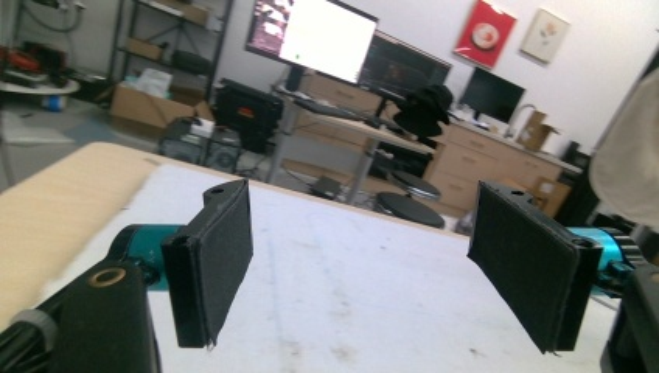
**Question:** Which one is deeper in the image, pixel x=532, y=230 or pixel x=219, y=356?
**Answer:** Pixel x=219, y=356.

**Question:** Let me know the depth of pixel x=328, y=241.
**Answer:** Approx. 37.6 centimeters.

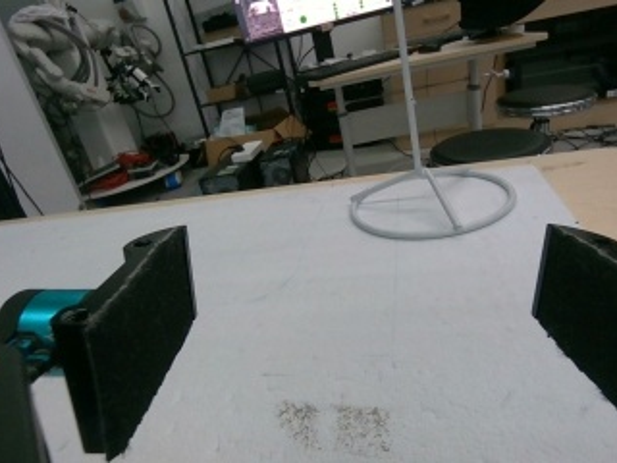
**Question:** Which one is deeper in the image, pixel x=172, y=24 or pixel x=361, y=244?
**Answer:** Pixel x=172, y=24.

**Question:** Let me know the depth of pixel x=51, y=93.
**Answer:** Approx. 247.1 centimeters.

